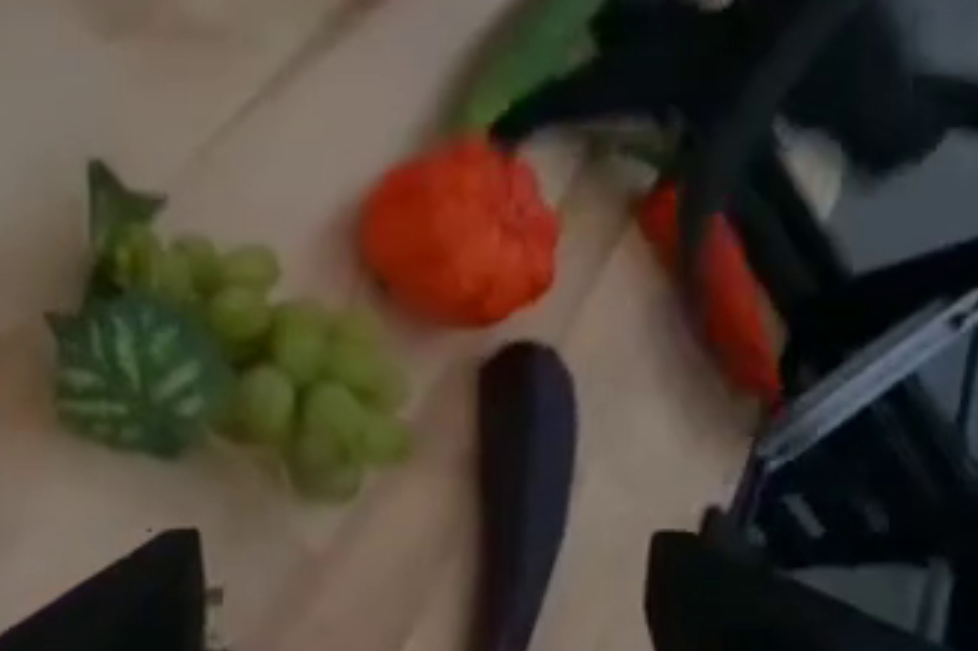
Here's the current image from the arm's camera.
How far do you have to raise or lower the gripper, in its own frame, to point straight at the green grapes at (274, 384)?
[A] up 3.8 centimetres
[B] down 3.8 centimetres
B
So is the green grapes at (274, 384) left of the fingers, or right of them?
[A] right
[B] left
B
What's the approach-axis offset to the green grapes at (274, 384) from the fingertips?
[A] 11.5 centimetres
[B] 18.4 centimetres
B
